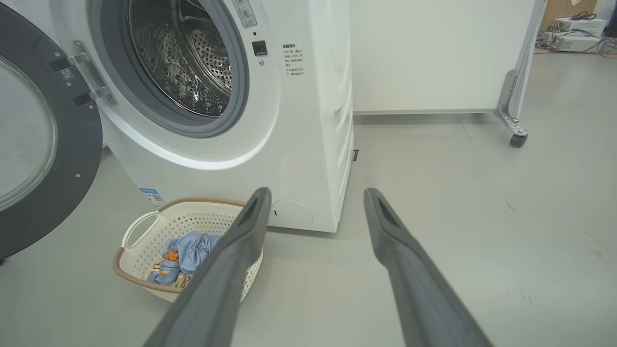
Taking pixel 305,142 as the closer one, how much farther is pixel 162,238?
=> Approx. 151 mm
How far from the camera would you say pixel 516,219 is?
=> Approx. 591 mm
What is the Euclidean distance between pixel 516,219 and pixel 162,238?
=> Approx. 919 mm
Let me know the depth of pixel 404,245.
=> Approx. 84 mm
